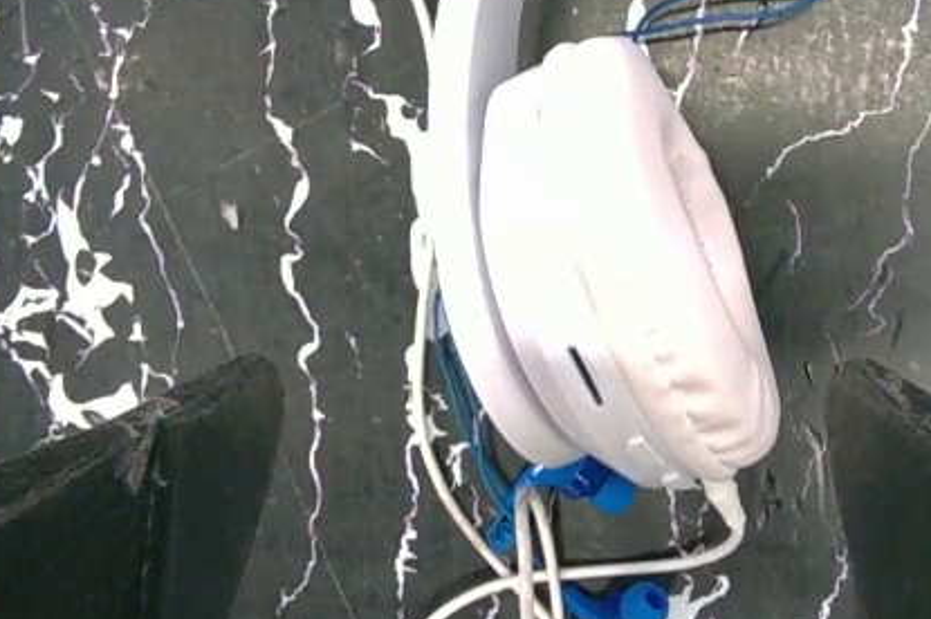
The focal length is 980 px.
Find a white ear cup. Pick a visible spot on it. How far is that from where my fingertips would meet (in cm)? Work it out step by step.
Where the fingertips would meet: pixel (546, 379), depth ≈ 14.9 cm
White ear cup: pixel (613, 252), depth ≈ 16.2 cm
Ahead = object depth − fingertip depth = 16.2 − 14.9 = 1.3 cm
Right of the fingertips ≈ 1.0 cm
Down from the fingertips ≈ -1.9 cm
Straight-line distance = √(ahead² + right² + down²) = √(1.3² + 1.0² + (-1.9)²) = 2.5 cm
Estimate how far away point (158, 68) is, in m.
0.25
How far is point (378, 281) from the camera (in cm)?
25.1
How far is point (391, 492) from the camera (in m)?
0.26
